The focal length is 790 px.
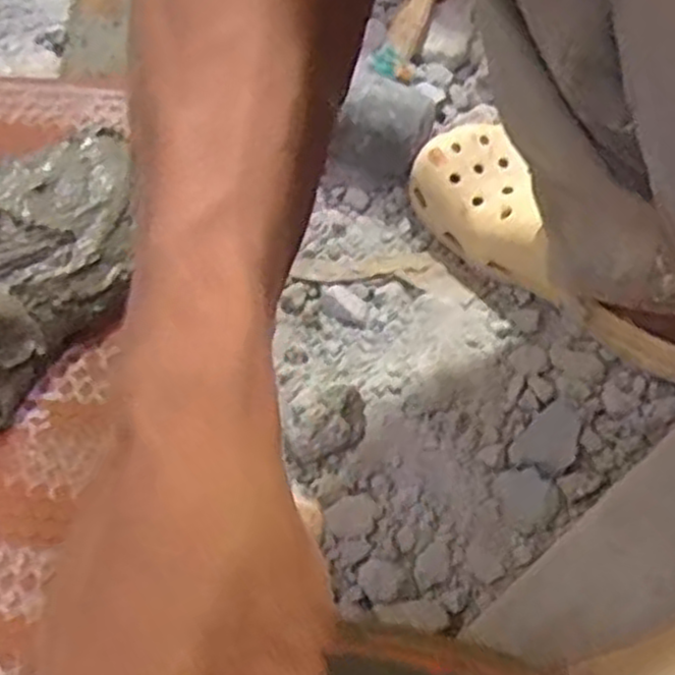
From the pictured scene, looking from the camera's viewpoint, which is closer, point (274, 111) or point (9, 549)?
point (274, 111)

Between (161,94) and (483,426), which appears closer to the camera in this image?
(161,94)

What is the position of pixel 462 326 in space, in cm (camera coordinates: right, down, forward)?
(8.6, -0.7, 54.8)

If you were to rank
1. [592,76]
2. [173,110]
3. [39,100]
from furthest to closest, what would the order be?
[39,100] → [592,76] → [173,110]

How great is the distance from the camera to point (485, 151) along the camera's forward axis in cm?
57.2

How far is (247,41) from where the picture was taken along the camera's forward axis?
0.23 meters

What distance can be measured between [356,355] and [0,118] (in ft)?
0.93

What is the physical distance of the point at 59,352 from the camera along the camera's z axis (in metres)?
0.43

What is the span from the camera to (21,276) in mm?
411

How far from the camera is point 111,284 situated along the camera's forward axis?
0.44 metres

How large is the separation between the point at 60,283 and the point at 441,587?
0.901 feet

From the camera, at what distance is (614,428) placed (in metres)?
0.51

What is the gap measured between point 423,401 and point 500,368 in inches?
2.36

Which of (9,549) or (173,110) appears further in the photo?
(9,549)

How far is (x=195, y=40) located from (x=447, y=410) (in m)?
0.33

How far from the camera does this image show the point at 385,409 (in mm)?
503

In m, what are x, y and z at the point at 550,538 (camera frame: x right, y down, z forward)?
(0.128, 0.121, 0.474)

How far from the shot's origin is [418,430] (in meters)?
0.50

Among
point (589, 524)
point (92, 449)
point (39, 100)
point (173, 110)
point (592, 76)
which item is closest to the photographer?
point (173, 110)

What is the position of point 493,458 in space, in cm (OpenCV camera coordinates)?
(9.8, 7.7, 49.9)

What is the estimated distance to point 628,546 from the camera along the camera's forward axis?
0.48m

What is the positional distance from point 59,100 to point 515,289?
0.33 meters

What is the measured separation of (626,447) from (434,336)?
0.14 metres
